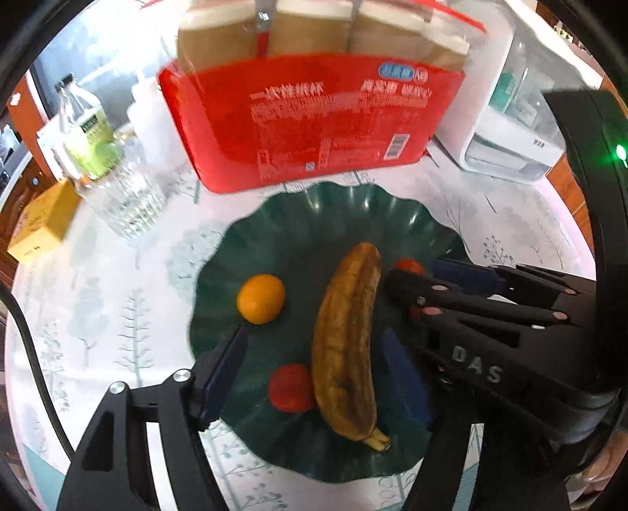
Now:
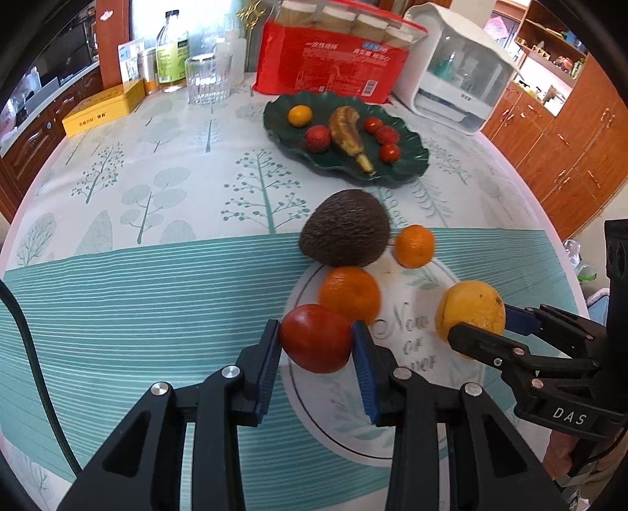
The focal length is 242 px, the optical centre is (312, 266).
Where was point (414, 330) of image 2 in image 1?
out of view
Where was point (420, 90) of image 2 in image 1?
[475, 137]
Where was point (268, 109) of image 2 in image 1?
[201, 296]
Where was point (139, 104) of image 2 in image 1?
[70, 223]
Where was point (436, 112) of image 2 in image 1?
[493, 162]
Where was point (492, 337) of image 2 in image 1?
on the gripper
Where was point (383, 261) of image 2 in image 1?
out of view
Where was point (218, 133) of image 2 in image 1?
[146, 339]
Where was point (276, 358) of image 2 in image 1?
on the gripper
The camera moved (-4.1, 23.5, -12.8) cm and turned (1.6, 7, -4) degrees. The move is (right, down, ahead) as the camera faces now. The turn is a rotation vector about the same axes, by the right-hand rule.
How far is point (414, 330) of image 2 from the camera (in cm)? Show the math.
In image 1: out of view, so can't triangulate
Estimated depth ~ 18.8 cm
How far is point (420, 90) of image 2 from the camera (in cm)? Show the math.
In image 1: (475, 137)
Lens distortion: too large to triangulate
Estimated depth ~ 38.6 cm
